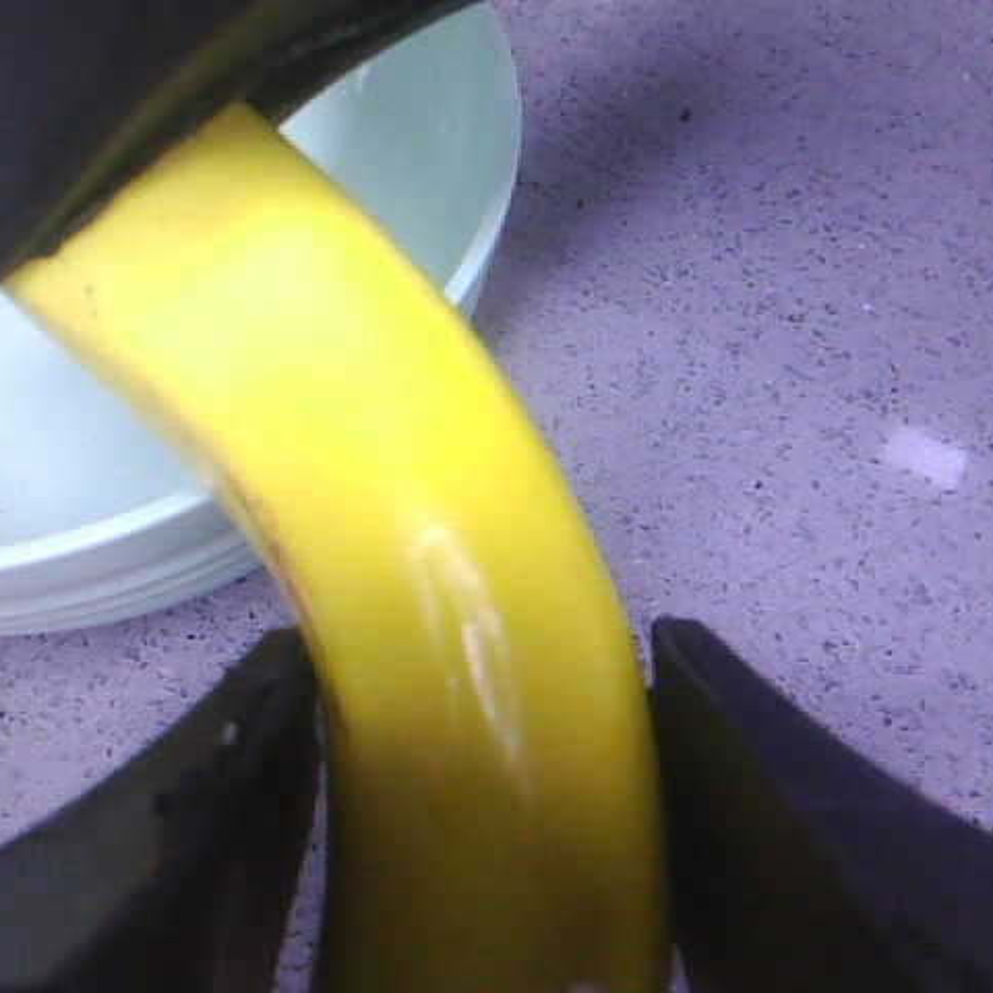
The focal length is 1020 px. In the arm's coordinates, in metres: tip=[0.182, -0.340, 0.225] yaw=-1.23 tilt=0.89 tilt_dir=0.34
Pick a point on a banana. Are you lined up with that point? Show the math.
Banana: at (232, 294)
Going straight down, the gripper lands at: (475, 745)
Offset right in the picture ≈ -0.026 m
Offset up in the picture ≈ 0.034 m
Picture right, in the arm's axes = (cos(yaw), sin(yaw)) = (cos(-1.23), sin(-1.23)) = (0.334, -0.942)
Picture up, in the arm's axes = (-sin(yaw), cos(yaw)) = (0.942, 0.334)
Move = offset right · picture right + offset up · picture up = -0.026 · (0.334, -0.942) + 0.034 · (0.942, 0.334) = (0.023, 0.036) m
Target = tip + move = (0.182, -0.340) + (0.023, 0.036) = (0.205, -0.304) m
Distance to move = √(0.023² + 0.036²) = 0.043 m
Lined up (within 0.02 m)? 0.043 ≥ 0.02, so no
